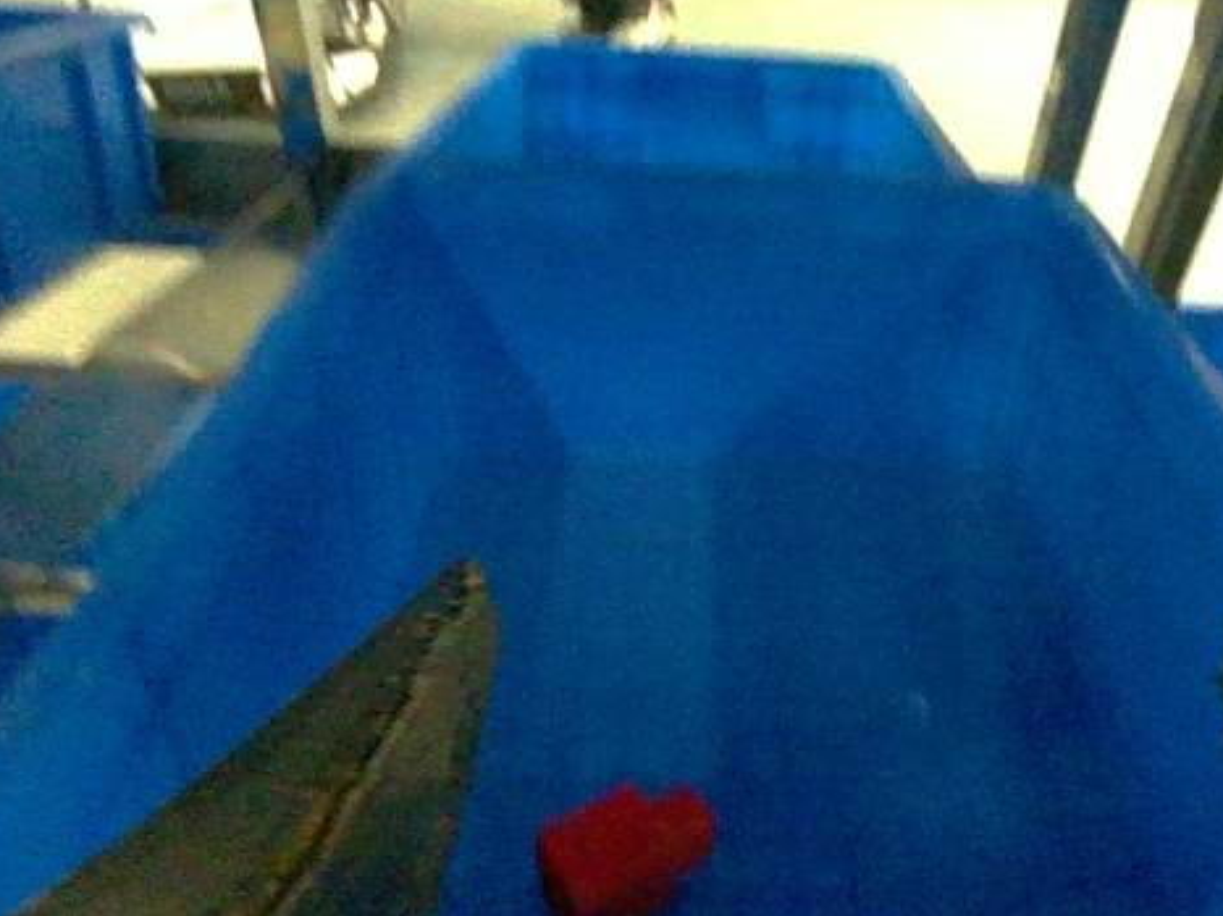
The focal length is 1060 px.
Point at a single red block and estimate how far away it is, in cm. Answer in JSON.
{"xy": [623, 859], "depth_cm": 33.4}
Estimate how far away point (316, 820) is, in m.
0.07
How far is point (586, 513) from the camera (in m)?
0.53
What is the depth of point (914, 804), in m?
0.41
